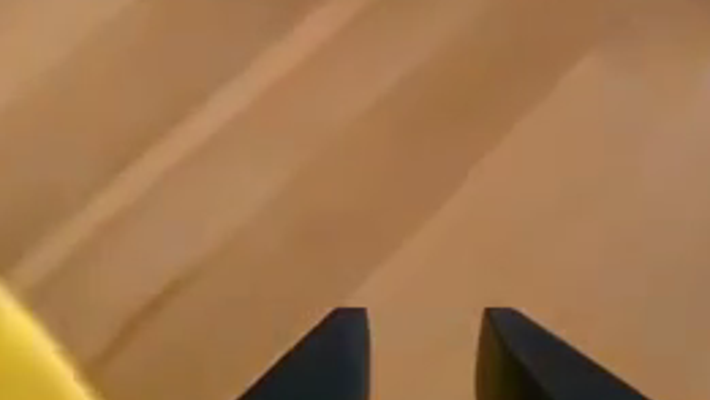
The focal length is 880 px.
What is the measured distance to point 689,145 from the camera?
405mm

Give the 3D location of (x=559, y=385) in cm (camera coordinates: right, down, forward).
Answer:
(1.9, 1.7, 8.1)

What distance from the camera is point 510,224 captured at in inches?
14.67

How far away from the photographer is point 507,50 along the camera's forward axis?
15.16 inches

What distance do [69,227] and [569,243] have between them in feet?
0.68

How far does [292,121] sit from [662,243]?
175 mm

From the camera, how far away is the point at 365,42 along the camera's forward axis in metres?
0.37

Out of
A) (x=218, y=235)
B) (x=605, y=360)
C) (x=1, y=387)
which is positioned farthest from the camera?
(x=605, y=360)

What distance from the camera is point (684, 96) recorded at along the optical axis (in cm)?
40.8

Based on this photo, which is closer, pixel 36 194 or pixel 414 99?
pixel 36 194

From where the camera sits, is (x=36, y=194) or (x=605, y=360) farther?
(x=605, y=360)

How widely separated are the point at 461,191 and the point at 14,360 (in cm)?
18.4

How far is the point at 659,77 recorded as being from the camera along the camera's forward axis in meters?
0.41

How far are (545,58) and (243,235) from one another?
0.514 ft

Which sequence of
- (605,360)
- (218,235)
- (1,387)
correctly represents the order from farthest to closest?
(605,360) > (218,235) > (1,387)

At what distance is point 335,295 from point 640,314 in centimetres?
13.8

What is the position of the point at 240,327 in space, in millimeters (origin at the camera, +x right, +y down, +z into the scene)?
(-43, 48, 334)

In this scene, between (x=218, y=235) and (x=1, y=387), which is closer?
(x=1, y=387)

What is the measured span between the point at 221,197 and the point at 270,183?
2.0 cm

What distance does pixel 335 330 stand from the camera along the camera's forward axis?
0.09 metres

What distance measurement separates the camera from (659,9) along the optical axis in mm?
412

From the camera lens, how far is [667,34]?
41.1 cm

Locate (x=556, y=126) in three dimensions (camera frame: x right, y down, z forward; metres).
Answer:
(0.088, -0.032, 0.386)
